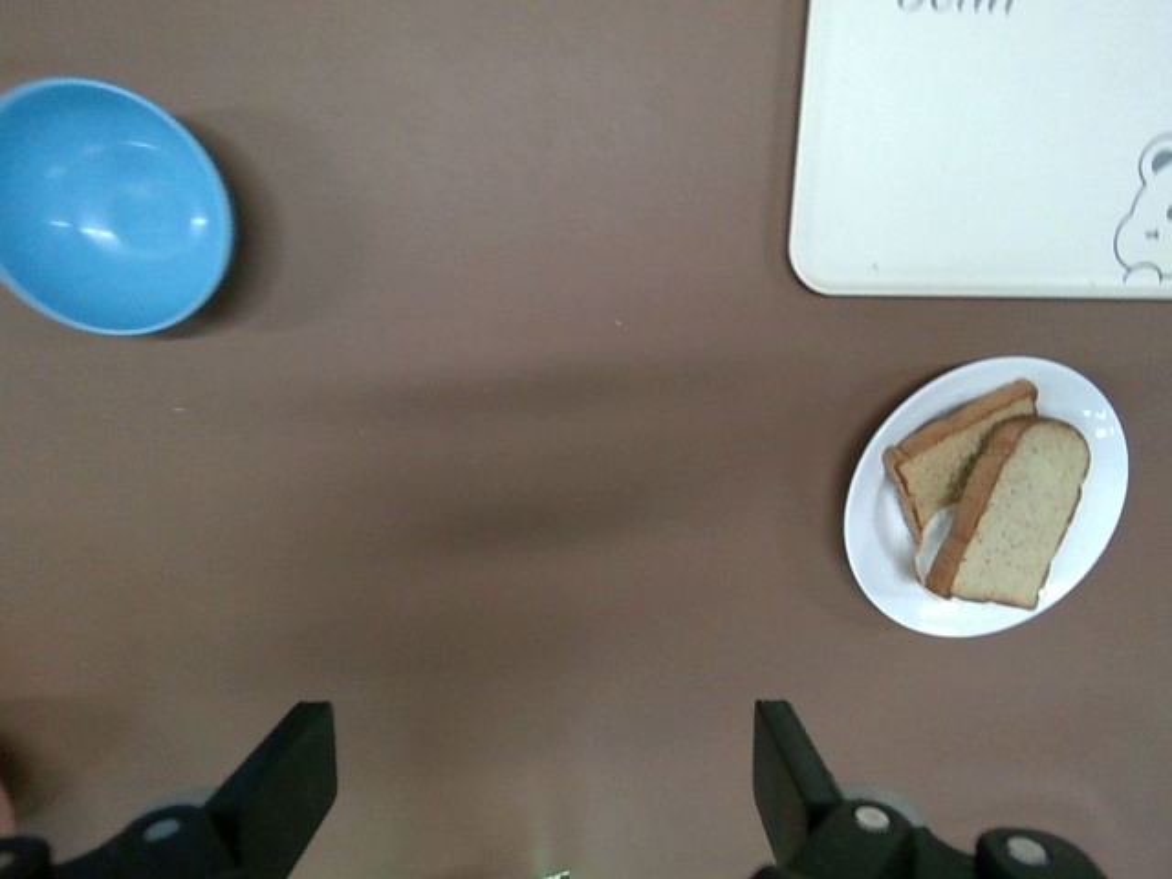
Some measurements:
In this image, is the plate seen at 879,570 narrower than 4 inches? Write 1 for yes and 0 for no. 0
